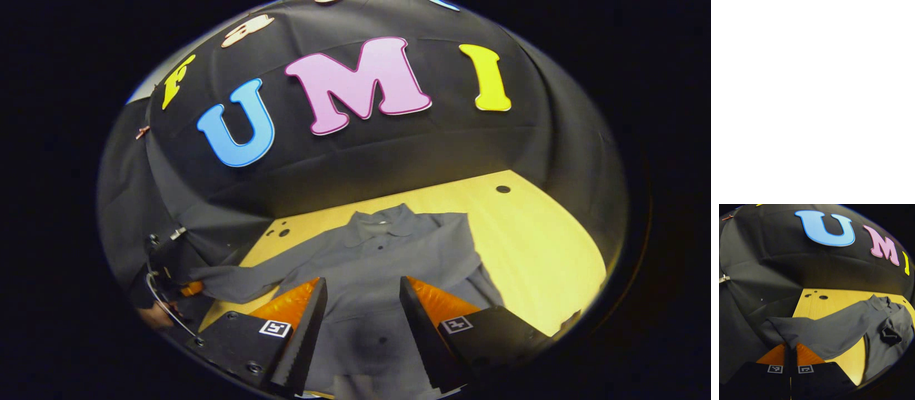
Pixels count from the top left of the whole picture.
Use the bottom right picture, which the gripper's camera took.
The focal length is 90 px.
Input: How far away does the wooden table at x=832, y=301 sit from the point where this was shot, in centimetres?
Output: I'd say 47.3 cm.
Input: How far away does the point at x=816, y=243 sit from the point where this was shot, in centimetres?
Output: I'd say 35.9 cm.
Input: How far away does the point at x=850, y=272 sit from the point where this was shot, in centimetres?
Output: I'd say 49.8 cm.
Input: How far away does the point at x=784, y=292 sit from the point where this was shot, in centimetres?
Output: I'd say 53.4 cm.
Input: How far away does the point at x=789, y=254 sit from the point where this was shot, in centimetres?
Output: I'd say 39.1 cm.
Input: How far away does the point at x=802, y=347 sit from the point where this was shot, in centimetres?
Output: I'd say 11.6 cm.
